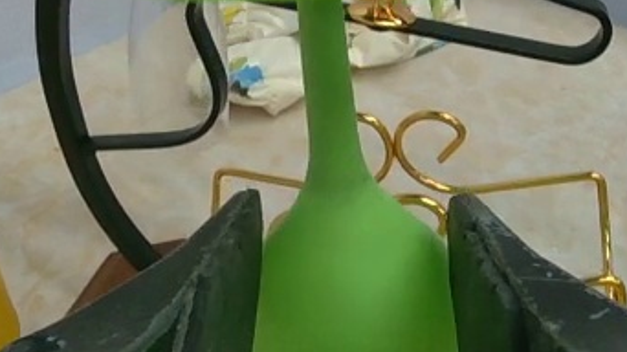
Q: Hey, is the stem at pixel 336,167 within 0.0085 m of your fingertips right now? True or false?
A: False.
